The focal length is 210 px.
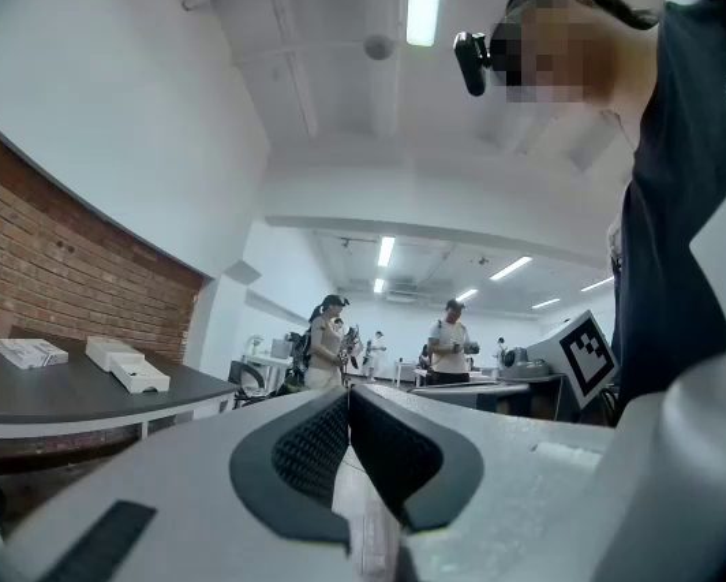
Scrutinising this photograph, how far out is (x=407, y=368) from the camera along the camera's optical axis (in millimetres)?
5597

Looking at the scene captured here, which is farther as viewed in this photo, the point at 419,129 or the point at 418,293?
the point at 418,293

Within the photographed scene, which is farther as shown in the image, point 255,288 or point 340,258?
point 340,258

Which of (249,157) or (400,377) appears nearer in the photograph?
(249,157)

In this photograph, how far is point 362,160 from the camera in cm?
194.9

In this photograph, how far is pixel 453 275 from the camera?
5.250m

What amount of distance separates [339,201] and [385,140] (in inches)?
40.80

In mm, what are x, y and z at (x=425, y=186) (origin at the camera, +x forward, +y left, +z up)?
(1848, -621, 1021)

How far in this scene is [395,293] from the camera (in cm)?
600.8

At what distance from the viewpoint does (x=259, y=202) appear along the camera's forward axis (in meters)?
1.862

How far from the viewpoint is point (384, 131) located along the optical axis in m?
1.941

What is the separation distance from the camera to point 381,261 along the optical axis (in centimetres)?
436.7

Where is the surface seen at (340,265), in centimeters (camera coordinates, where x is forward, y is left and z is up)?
(547.1, 60.5, 68.0)

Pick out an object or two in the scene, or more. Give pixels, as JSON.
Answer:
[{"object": "boxes", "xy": [127, 368]}]

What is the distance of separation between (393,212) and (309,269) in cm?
261.6

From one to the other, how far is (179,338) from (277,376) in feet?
6.324

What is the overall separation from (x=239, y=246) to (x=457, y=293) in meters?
5.836

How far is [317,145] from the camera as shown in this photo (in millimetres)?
2038
